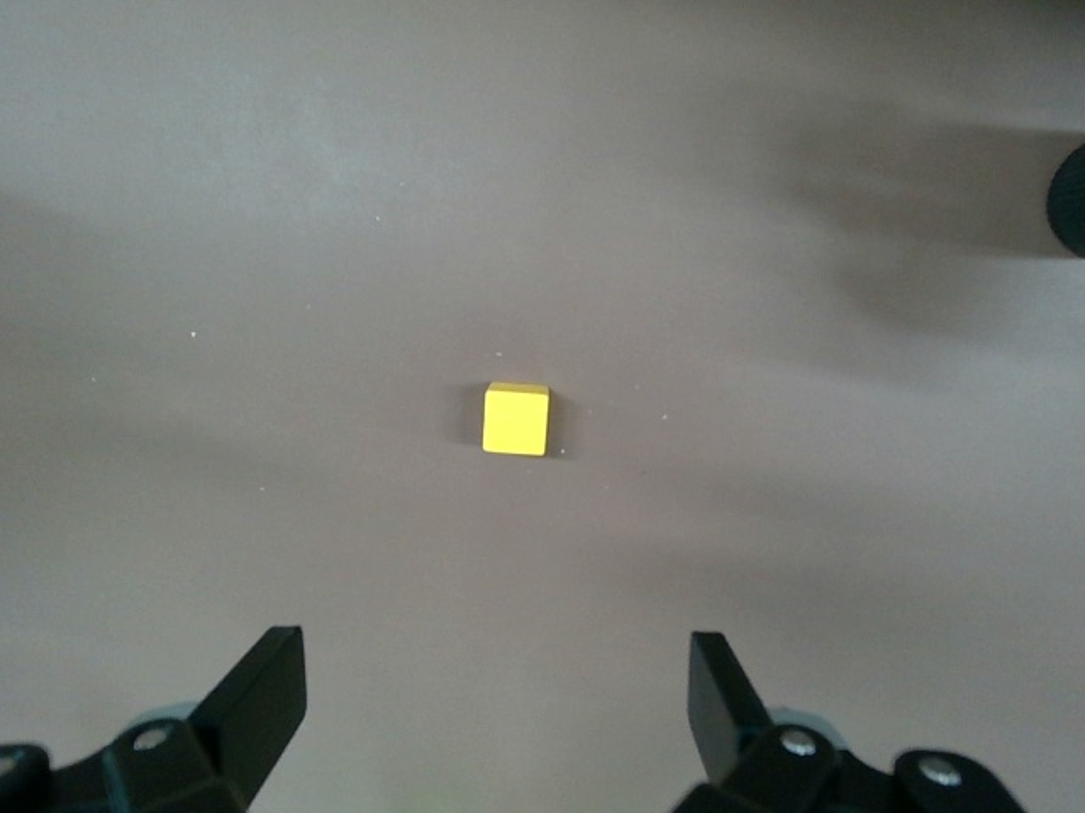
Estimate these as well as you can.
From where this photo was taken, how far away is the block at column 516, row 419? I'd estimate 520 mm.
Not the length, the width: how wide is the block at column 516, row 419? I'd put it at 54 mm.
